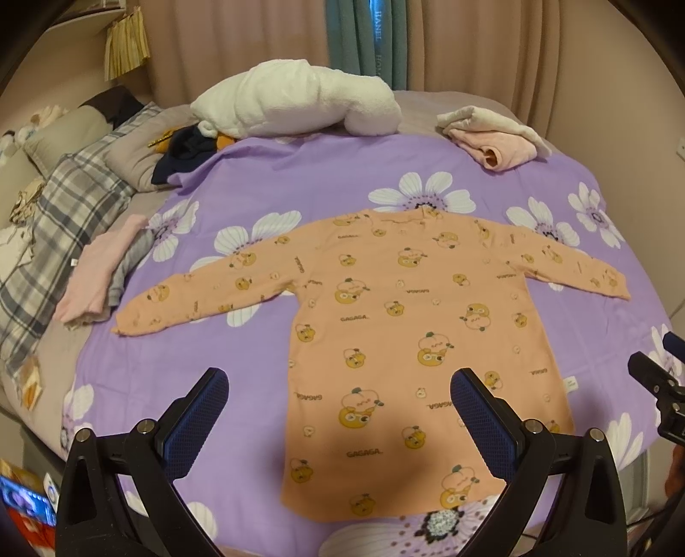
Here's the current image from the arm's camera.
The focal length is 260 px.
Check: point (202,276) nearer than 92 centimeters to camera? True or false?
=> True
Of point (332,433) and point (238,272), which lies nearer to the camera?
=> Point (332,433)
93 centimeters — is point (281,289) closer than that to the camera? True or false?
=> True
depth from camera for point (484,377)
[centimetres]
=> 27.3 centimeters
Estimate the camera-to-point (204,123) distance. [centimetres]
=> 55.8 centimeters
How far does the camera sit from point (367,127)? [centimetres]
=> 53.0 centimeters
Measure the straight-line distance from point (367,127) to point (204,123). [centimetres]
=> 45.7 centimeters
